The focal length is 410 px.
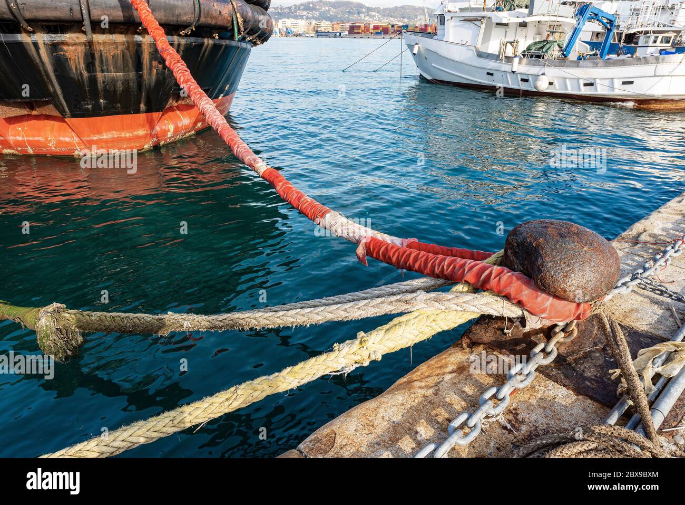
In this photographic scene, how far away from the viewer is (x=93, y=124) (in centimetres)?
1061

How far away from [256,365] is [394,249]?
2.34 metres

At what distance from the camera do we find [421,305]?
334cm

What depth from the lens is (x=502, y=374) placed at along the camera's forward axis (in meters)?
3.36

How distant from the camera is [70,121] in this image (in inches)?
406

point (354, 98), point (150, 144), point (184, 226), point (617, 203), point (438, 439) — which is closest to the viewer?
point (438, 439)

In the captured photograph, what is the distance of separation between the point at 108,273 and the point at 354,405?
481 centimetres

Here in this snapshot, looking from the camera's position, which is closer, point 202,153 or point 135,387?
point 135,387

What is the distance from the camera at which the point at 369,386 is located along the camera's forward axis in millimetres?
4621

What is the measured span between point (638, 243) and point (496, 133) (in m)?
12.3

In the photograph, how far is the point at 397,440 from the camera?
9.18 ft

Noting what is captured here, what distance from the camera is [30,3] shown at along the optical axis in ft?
27.8

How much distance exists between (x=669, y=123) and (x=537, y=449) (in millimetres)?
23467

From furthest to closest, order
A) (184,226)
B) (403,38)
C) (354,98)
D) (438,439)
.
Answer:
(403,38) → (354,98) → (184,226) → (438,439)

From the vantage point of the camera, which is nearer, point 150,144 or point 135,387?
point 135,387

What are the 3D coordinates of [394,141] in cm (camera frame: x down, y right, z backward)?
(-428, 201, -1569)

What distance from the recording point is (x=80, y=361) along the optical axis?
16.2ft

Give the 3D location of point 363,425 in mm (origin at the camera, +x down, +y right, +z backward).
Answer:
(1262, 152, -2961)

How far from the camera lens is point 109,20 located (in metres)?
9.12

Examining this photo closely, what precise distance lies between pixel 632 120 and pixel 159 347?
76.2 ft

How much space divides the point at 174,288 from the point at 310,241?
9.11 feet

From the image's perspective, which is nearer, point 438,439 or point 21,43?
point 438,439

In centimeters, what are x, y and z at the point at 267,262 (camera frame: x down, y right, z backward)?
(18, -137, -738)
